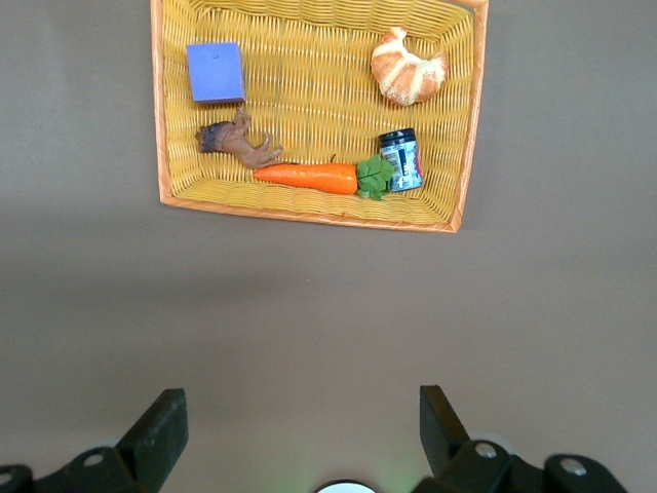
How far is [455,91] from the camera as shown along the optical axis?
0.514m

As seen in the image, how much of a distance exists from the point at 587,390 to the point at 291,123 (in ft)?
2.121

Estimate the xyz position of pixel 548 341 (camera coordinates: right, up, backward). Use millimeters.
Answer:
(352, -151, -637)

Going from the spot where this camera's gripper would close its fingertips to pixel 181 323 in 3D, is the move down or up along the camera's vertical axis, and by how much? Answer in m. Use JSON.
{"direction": "down", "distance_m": 0.054}

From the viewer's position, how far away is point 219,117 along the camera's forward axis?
0.537m

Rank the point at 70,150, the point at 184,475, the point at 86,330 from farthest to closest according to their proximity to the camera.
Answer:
the point at 184,475 → the point at 86,330 → the point at 70,150

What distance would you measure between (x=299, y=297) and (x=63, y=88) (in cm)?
42.8

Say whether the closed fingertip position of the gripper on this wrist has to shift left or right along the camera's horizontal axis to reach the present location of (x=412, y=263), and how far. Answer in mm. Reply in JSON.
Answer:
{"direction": "right", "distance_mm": 133}

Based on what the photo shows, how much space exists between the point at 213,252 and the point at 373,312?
0.843ft

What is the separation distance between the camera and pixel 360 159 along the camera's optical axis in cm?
56.1

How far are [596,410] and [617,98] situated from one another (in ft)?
1.653

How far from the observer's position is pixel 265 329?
0.609m

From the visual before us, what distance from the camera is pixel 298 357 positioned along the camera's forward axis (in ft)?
2.042

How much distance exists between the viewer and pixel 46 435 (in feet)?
2.074

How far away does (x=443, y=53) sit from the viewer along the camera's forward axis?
1.677ft

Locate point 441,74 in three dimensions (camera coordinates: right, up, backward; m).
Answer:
(0.142, 0.222, -0.504)

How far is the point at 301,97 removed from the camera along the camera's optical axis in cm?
54.0

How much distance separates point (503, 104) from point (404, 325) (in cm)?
35.2

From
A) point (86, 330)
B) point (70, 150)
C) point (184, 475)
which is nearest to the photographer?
point (70, 150)

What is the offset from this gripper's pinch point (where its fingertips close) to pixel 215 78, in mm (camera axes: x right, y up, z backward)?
(-126, 261, -305)

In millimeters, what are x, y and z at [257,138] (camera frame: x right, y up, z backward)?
(-101, 152, -548)

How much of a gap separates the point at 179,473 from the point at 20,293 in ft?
1.247

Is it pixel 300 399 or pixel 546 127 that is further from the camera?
pixel 300 399

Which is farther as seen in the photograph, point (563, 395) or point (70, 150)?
point (563, 395)

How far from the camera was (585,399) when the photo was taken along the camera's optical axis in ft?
2.177

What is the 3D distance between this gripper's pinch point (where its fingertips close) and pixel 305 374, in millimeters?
487
